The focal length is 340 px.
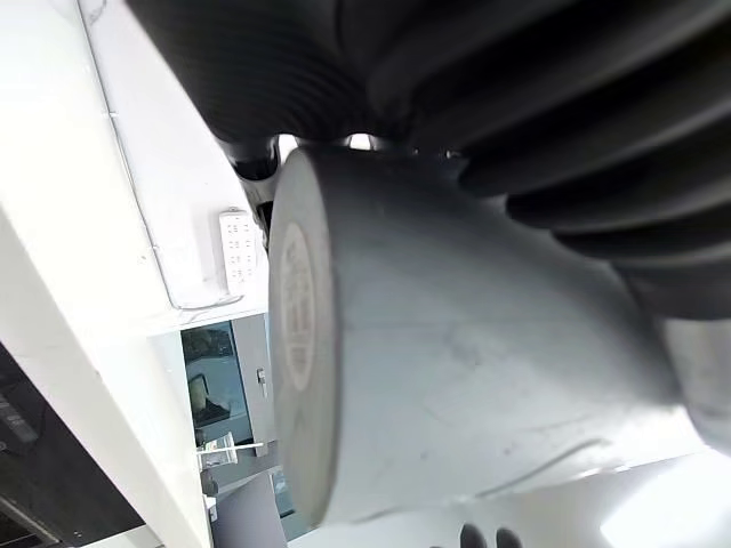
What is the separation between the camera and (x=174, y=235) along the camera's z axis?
2.523ft

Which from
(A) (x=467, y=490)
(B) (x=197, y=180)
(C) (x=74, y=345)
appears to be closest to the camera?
(A) (x=467, y=490)

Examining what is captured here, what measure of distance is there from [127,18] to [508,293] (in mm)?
775

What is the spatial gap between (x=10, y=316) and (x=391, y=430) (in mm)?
297

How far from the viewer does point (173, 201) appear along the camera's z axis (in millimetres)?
730

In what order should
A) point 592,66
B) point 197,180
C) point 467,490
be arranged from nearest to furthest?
1. point 592,66
2. point 467,490
3. point 197,180

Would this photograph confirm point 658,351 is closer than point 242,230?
Yes

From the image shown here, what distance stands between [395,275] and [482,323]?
0.74 inches

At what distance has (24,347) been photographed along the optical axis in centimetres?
23.2

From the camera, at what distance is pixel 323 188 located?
6.4 cm

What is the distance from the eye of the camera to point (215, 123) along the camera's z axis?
7.7 centimetres

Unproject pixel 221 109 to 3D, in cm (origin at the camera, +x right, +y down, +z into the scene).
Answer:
(-3.2, -3.5, 7.2)

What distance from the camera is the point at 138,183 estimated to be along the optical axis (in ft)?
2.247

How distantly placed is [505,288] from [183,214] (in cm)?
82.9

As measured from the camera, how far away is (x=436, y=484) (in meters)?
0.064

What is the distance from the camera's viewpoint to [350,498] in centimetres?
6.1

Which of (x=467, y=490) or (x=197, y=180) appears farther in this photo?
(x=197, y=180)

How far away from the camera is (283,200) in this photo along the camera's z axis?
0.084 m

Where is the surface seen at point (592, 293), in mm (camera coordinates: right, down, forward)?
(44, 3, 70)

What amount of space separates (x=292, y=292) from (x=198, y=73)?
0.047m

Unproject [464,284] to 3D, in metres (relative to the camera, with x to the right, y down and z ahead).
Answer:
(0.017, 0.001, 0.064)

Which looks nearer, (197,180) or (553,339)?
(553,339)

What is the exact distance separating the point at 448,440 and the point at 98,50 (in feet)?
2.593
